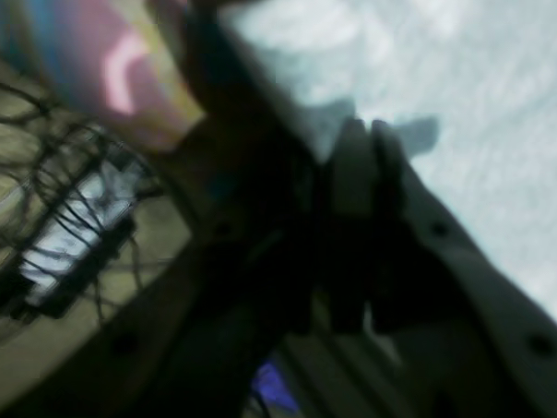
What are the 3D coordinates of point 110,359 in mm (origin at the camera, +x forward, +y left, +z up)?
(65, 20, -18)

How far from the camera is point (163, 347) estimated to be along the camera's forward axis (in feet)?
0.22

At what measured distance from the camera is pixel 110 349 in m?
0.07

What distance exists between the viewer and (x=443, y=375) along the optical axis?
0.08 metres

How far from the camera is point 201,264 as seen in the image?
0.267 ft

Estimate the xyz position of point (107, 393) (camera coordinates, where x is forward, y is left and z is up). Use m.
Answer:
(0.060, 0.019, -0.021)

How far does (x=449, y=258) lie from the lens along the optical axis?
7.6cm

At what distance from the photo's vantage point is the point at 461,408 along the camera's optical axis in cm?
7.2

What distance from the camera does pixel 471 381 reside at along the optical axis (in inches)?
2.68

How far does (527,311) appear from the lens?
65mm

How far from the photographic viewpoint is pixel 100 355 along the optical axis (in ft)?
0.22
